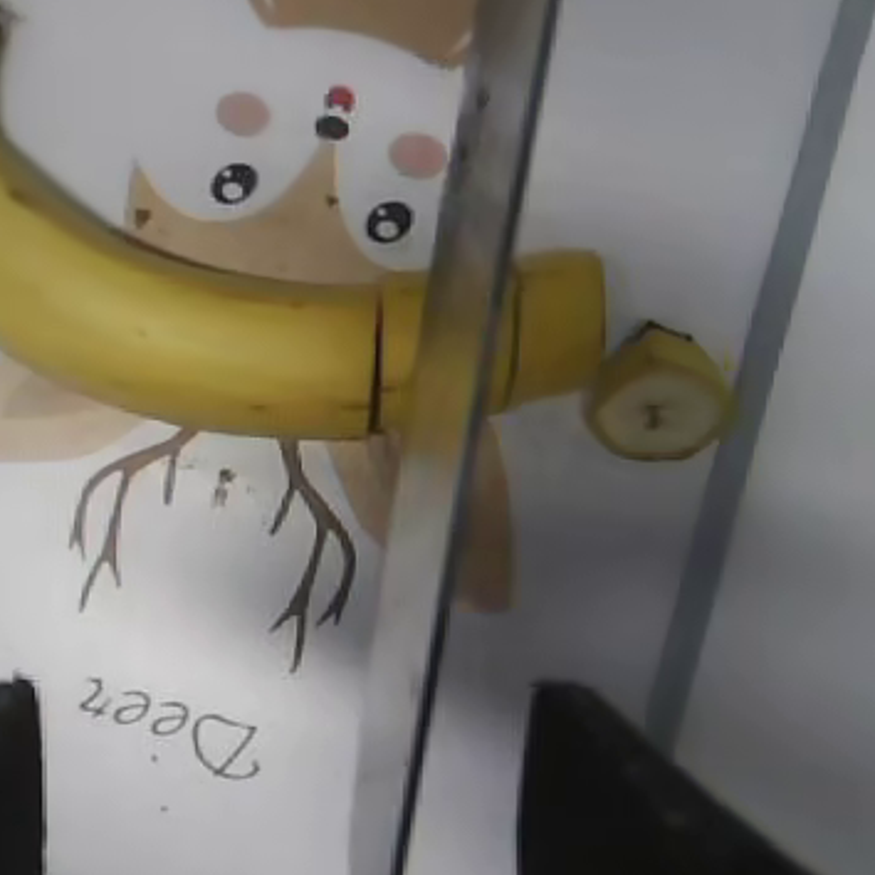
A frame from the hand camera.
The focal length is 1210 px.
How far forward until the jaws are level with the banana at pixel column 152, row 315?
13.8 cm

What's the vertical misalignment between the gripper heading and the banana at pixel column 152, row 315, seen in the wrist cam?
1.2 cm up

Lateral shift needed to align the end effector with the banana at pixel column 152, row 315?
2.5 cm to the left

